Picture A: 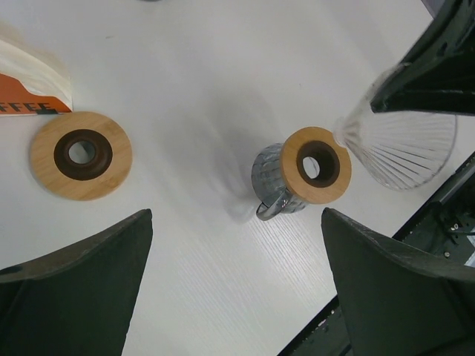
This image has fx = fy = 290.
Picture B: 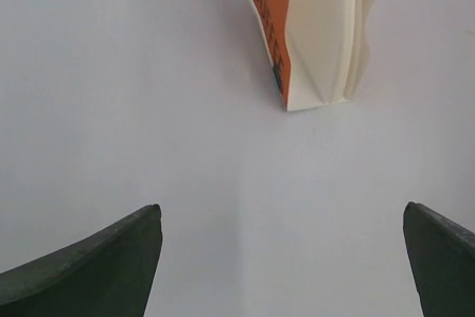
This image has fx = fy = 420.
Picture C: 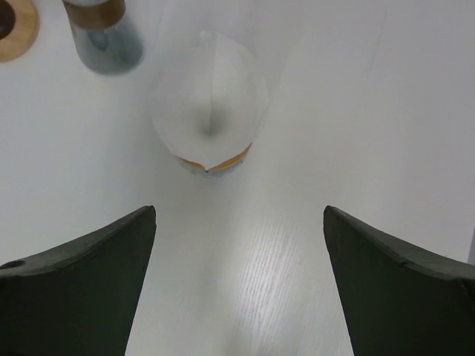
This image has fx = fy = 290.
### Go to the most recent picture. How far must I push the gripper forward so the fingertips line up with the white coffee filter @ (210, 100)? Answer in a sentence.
Counting only the direction the gripper points, the white coffee filter @ (210, 100) is ahead of the jaw tips by 6in.

